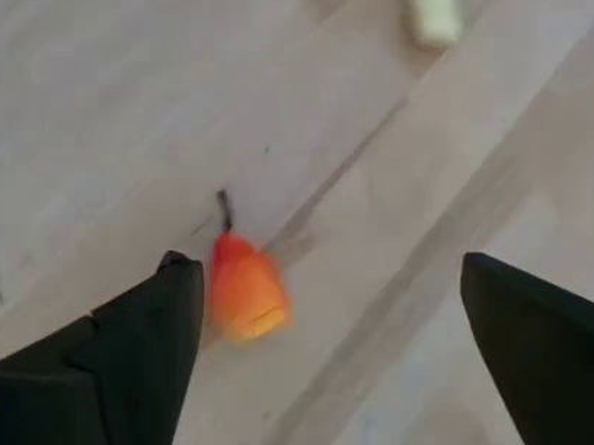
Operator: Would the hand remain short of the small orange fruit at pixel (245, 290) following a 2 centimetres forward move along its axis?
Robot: Yep
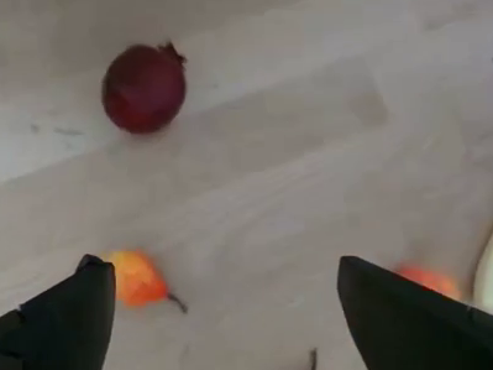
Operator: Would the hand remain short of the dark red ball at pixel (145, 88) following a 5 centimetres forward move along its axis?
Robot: Yep
